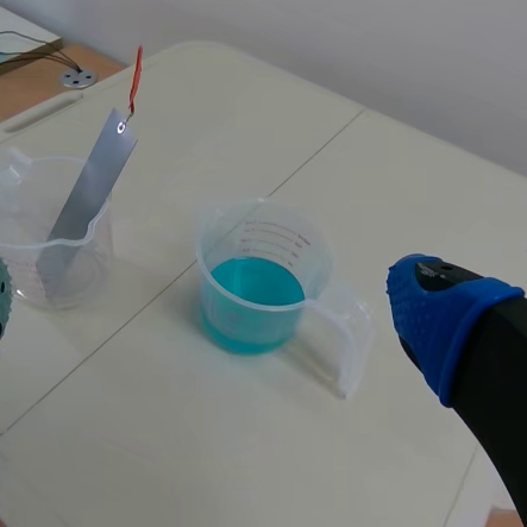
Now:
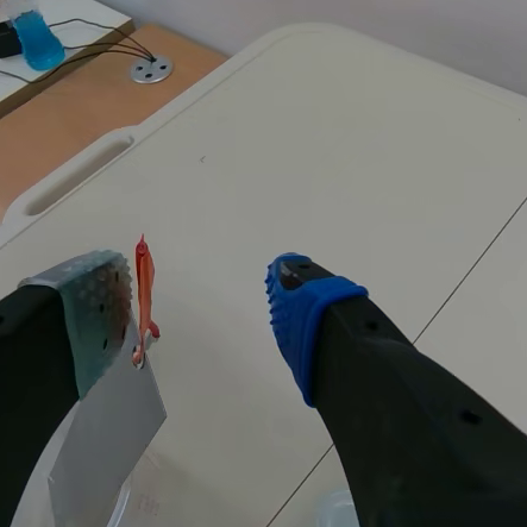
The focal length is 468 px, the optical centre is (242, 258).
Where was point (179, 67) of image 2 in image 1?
[102, 77]
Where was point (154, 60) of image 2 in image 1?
[80, 71]
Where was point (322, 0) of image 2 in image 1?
[217, 34]
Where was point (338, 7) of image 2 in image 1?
[228, 40]
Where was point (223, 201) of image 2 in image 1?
[147, 134]
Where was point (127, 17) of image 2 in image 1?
[57, 36]
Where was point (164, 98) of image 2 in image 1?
hidden
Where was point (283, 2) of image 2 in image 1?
[189, 34]
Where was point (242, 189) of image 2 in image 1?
[160, 128]
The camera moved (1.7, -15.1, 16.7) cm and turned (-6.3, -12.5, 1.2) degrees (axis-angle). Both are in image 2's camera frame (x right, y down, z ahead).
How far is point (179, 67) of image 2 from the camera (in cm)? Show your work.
In image 1: (102, 77)
Lens distortion: small
Corrected for the turn = (102, 77) rotated by (6.3, 12.5, -1.2) degrees = (200, 26)
Disparity in y = 26 − 67 = -41 px
Pixels from centre = 26 − 258 = -232 px
Depth = (focal length × move down − pixels from centre × move ahead) ÷ disparity = (468 × (-15.1) − (-232) × 16.7) ÷ (-41) = (-7066.8 − (-3874.4)) ÷ (-41) = -3192.4 ÷ (-41) = 77.9 cm
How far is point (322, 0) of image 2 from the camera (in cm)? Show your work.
In image 1: (217, 34)
Lens distortion: small
Corrected for the turn = (217, 34) rotated by (6.3, 12.5, -1.2) degrees = (316, -37)
Disparity in y = -37 − 0 = -37 px
Pixels from centre = -37 − 258 = -295 px
Depth = (focal length × move down − pixels from centre × move ahead) ÷ disparity = (468 × (-15.1) − (-295) × 16.7) ÷ (-37) = (-7066.8 − (-4926.5)) ÷ (-37) = -2140.3 ÷ (-37) = 57.8 cm
